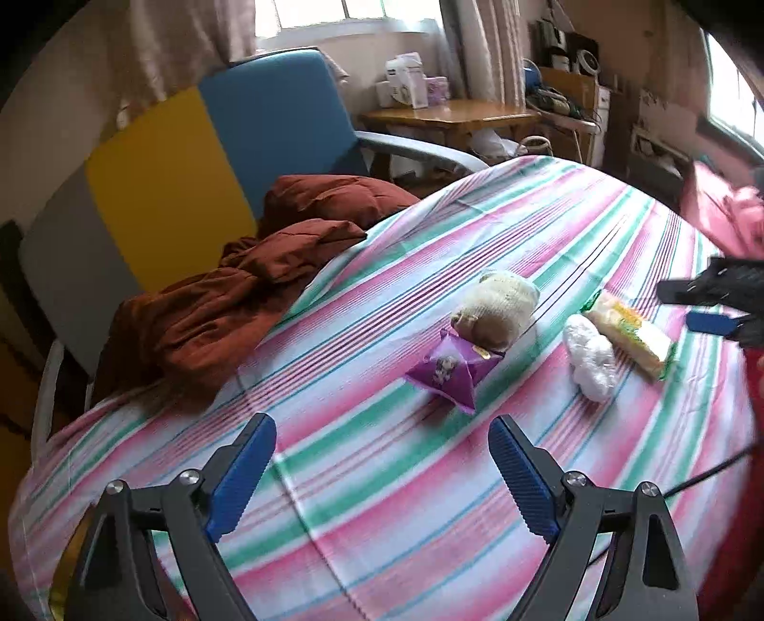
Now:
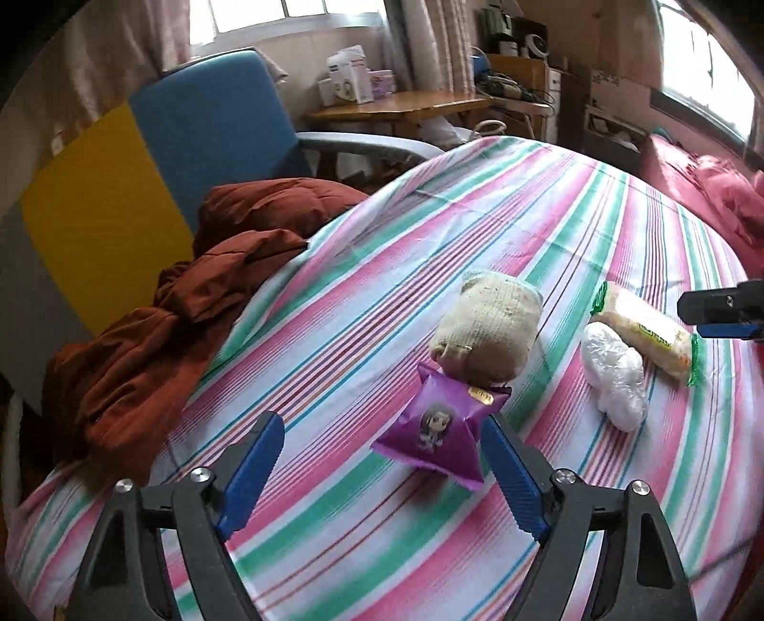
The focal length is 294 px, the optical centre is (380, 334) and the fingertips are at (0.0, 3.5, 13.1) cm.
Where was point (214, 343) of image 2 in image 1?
[287, 300]
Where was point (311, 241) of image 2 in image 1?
[368, 233]
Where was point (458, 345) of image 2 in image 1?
[469, 315]
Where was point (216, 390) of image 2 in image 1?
[285, 335]
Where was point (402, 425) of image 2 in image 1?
[424, 363]
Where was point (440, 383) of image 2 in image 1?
[454, 340]
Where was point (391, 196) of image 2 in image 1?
[436, 203]
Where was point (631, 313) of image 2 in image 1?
[615, 315]
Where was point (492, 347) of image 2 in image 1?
[492, 320]
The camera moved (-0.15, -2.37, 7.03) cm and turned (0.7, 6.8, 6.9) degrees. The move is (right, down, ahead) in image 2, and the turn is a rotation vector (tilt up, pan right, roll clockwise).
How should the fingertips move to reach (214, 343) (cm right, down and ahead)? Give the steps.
Same point in image 1: (287, 300)
Lens distortion: too large to triangulate
Depth by eye ≈ 19.7 cm
Right of the camera ≈ -12.5 cm
Down from the camera ≈ 0.6 cm
Offset = (right, down, depth) - fingertips = (-12.5, 0.6, 19.7) - (0.0, 3.5, 13.1) = (-12.5, -2.9, 6.6) cm
Is that point where the fingertips would close? no
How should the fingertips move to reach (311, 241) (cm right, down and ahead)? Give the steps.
Same point in image 1: (368, 233)
Lens distortion: too large to triangulate
Depth by eye ≈ 27.7 cm
Right of the camera ≈ -6.9 cm
Down from the camera ≈ -9.3 cm
Offset = (right, down, depth) - fingertips = (-6.9, -9.3, 27.7) - (0.0, 3.5, 13.1) = (-6.9, -12.8, 14.6) cm
Is that point where the fingertips would close? no
